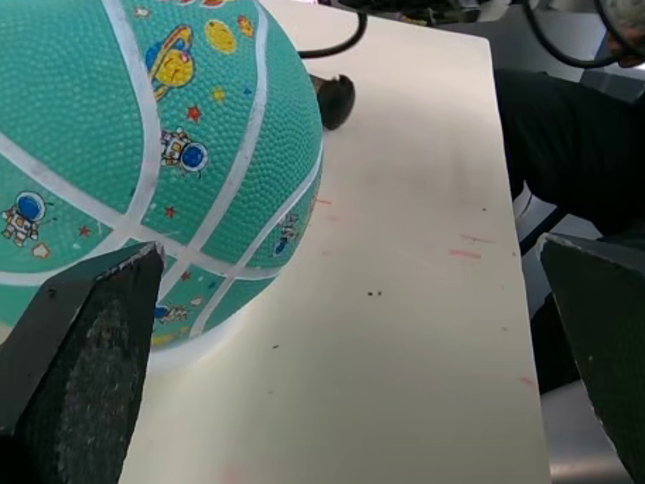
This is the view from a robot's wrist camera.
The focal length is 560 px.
Operator: Depth to point <430, 283>, please. Measure in metres.
Robot: 0.320
Operator: How far is point <362, 248> from where the picture was taken, in metres?
Robot: 0.334
Operator: What distance separates point <402, 3> from the camera, in metres?
Robot: 0.387
Operator: camera to point <68, 0> distance pls
Measure in metres.
Robot: 0.156
Operator: From the camera's point of view, which is nearer: point <275, 152> or point <357, 211>?
Robot: point <275, 152>
Operator: What distance is point <488, 367> from the camera at, in metres?
Robot: 0.279
